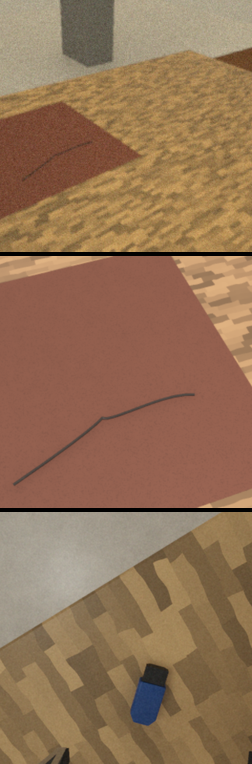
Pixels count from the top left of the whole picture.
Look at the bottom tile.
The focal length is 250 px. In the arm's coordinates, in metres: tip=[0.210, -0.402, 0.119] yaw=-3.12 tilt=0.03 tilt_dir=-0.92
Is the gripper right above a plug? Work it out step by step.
Plug: at (149, 694)
Going straight down, the gripper lands at: (153, 708)
Error right in the image ≈ -0.003 m
Error up in the image ≈ 0.010 m
Image right, in the arm's axes = (cos(yaw), sin(yaw)) = (cos(-3.12), sin(-3.12)) = (-1.000, -0.022)
Image up, in the arm's axes = (-sin(yaw), cos(yaw)) = (0.022, -1.000)
Move = error right × image right + error up × image up = -0.003 × (-1.000, -0.022) + 0.010 × (0.022, -1.000) = (0.003, -0.010) m
New position = tip + move = (0.210, -0.402) + (0.003, -0.010) = (0.213, -0.412) m
Distance to move = √(0.003² + (-0.010)²) = 0.010 m
Lined up (within 0.02 m)? 0.010 < 0.02, so yes
